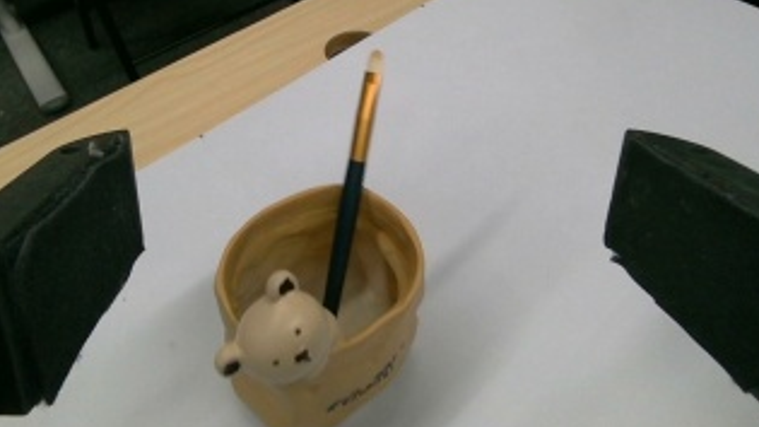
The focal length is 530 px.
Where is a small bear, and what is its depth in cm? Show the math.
Pixel: (285, 336)
Edges: (257, 378), (312, 299)
Apparent size = √((312 - 257)² + (378 - 299)²) = 96 px
Actual size ≈ 2.7 cm
Depth = focal length × actual size / apparent size = 530 × 2.7 / 96 = 14.9 cm
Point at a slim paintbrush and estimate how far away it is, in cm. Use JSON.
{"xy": [374, 73], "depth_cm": 20.3}
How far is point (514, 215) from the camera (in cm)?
29.1
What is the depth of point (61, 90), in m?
1.278
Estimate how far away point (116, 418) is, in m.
0.230
